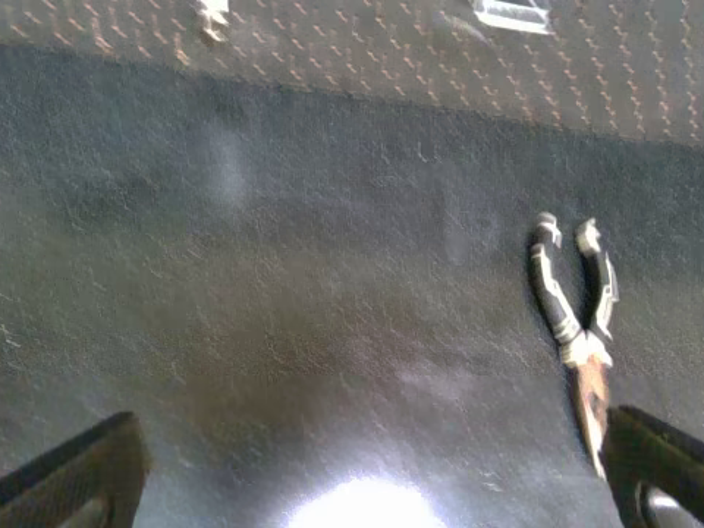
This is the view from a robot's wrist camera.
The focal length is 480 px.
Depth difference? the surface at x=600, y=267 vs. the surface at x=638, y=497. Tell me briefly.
Estimated 246 mm.

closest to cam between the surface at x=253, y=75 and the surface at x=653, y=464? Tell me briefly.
The surface at x=653, y=464, I think.

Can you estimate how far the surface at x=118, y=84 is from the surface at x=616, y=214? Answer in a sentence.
The distance is about 377 mm.

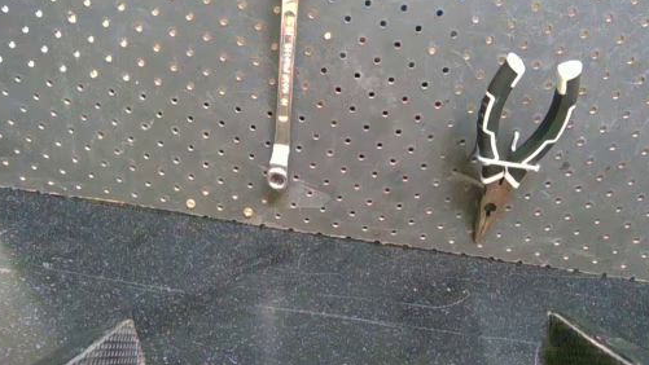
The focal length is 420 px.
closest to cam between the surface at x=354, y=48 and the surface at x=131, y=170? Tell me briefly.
The surface at x=354, y=48, I think.

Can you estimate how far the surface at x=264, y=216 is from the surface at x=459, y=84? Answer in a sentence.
The distance is about 196 mm.

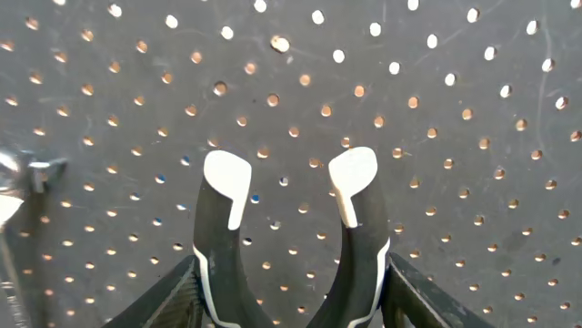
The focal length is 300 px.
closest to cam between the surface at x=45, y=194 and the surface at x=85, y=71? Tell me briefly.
The surface at x=85, y=71, I think.

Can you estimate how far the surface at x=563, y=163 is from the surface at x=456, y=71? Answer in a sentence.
The distance is about 72 mm.

